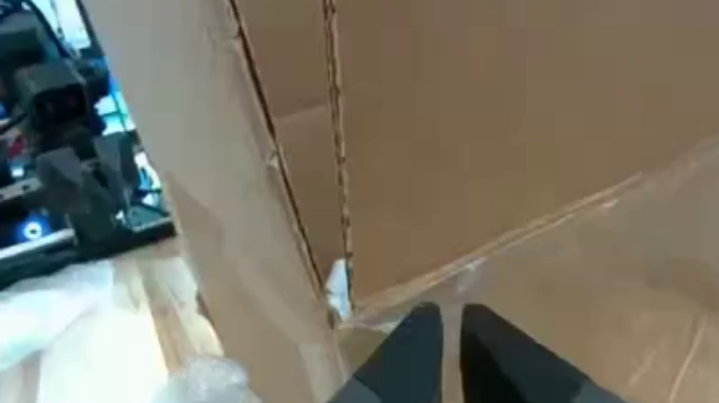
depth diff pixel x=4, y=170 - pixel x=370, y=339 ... 371 mm.
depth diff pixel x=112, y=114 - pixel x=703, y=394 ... 317 mm.
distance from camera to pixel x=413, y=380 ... 72 mm.
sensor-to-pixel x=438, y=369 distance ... 76 mm.
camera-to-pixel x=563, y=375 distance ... 72 mm.
